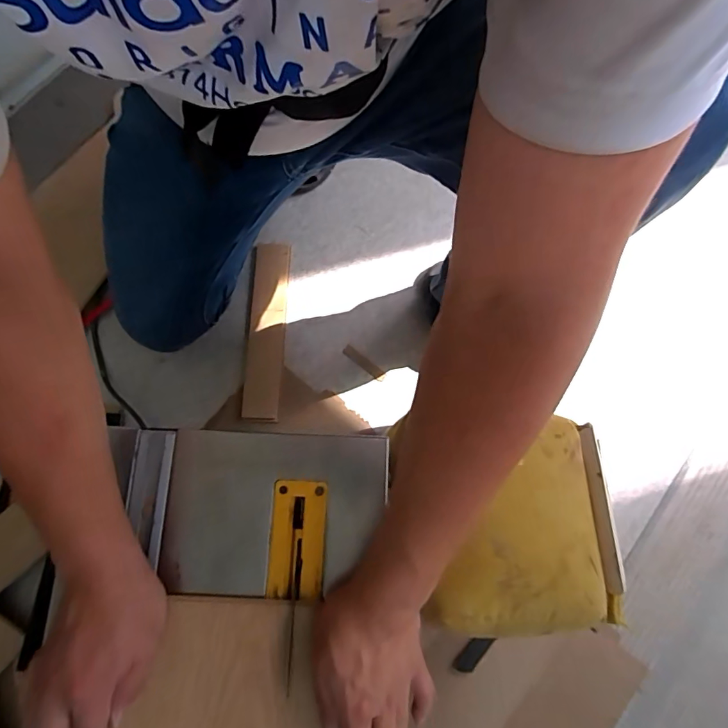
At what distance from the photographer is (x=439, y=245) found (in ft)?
2.558

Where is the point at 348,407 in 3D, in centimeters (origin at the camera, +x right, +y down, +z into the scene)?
(-2.5, 7.2, 71.7)

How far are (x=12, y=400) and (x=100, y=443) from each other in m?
0.079

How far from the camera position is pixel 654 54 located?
15.4 centimetres

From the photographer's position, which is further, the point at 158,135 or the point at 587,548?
the point at 158,135

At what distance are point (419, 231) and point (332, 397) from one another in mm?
337

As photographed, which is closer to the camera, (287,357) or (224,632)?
(224,632)

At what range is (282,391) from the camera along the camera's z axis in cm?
72.4

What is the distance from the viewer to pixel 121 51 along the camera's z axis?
0.240 metres

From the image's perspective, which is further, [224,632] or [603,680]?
[603,680]

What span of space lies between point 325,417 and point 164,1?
574mm

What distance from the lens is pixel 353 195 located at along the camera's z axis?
2.655ft

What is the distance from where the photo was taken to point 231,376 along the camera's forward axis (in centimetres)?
72.2

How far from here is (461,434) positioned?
0.883ft

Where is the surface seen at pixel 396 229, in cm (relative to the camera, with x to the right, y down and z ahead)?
(5.9, -24.3, 79.6)

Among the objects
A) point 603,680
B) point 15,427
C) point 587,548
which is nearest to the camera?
point 15,427

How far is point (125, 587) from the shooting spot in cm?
34.3

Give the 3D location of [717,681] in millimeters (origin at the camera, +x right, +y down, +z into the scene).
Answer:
(484, 434, 601)

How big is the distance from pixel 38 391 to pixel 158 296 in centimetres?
32.7

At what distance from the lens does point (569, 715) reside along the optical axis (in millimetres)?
617

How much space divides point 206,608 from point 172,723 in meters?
0.084

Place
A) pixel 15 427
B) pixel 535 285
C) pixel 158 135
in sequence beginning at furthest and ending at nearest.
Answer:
pixel 158 135 → pixel 15 427 → pixel 535 285

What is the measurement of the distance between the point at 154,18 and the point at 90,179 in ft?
2.514
